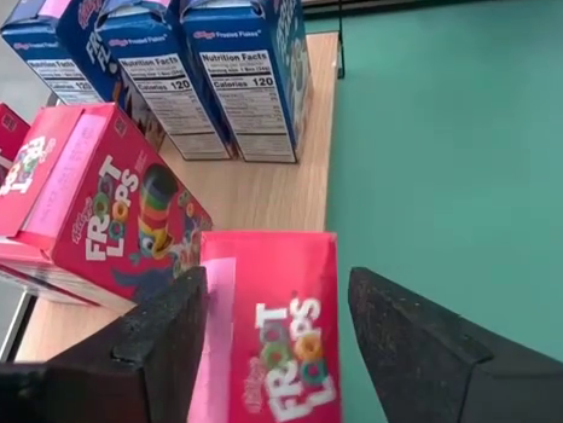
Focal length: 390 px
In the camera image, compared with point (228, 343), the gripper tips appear higher.
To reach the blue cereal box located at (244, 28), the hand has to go left.
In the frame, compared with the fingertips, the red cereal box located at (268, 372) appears lower.
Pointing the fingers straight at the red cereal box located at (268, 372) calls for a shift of 0.004 m left and 0.016 m down.
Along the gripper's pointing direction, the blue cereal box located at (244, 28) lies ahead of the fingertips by 0.099 m.
